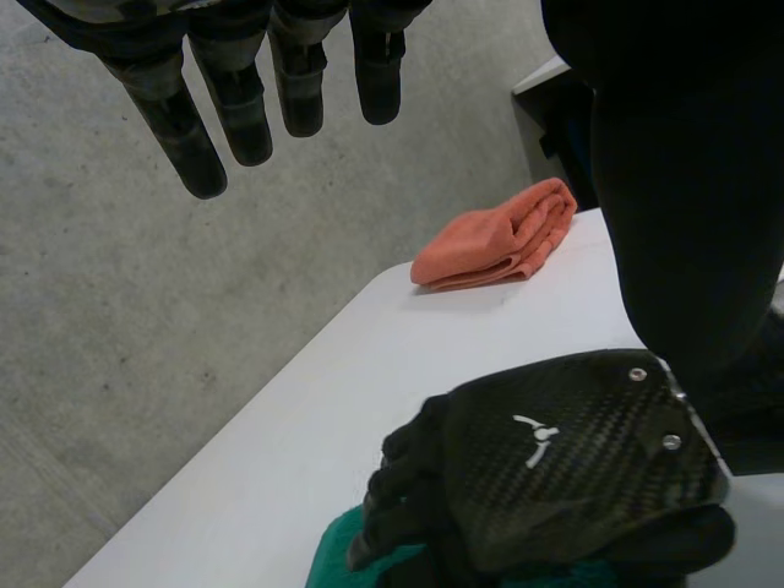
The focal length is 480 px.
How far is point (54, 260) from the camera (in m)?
0.60
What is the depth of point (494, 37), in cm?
162.9
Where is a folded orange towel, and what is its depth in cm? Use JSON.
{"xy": [496, 239], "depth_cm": 62.3}
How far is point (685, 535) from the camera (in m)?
0.14
